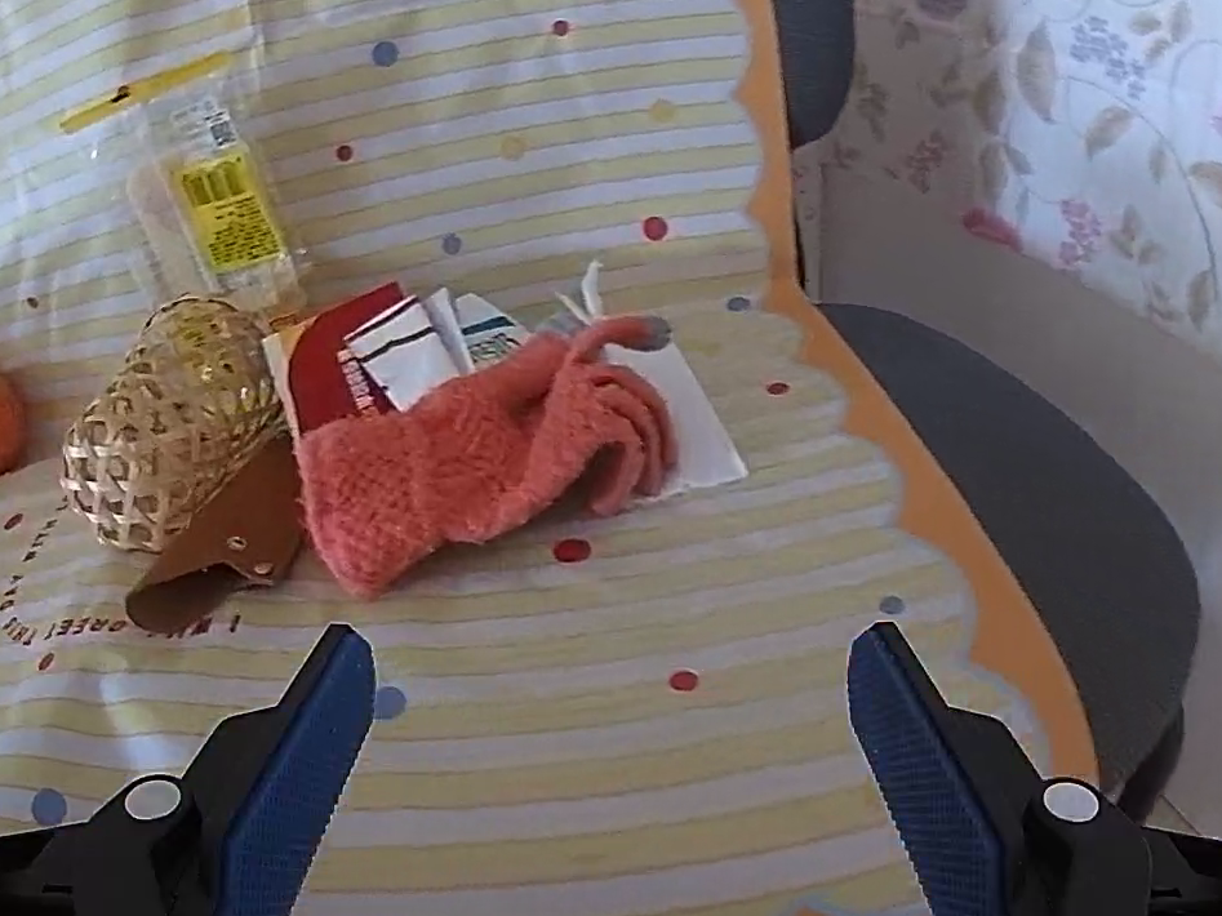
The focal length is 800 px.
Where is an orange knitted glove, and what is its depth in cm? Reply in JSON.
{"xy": [466, 467], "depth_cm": 31.1}
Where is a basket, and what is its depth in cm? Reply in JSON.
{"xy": [186, 409], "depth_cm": 32.0}
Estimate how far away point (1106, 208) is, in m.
0.516
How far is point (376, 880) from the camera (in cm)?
19.9
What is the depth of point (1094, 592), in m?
0.250
